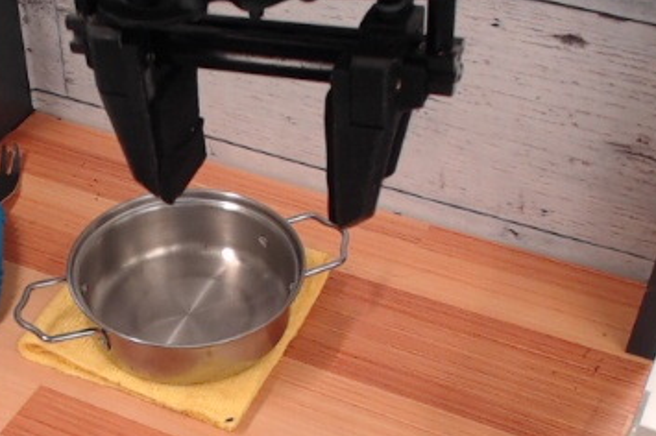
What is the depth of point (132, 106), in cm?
28.8
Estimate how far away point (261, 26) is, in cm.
27.6
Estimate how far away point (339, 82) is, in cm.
26.5
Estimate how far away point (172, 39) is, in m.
0.281
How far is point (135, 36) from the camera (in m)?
0.280
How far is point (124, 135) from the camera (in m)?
0.297
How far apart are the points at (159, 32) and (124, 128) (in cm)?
2.7
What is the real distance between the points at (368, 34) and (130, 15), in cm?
6.0
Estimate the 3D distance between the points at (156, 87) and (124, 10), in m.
0.021
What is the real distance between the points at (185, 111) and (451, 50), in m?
0.081
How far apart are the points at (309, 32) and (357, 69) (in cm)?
2.1
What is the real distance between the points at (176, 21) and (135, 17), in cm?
1.0
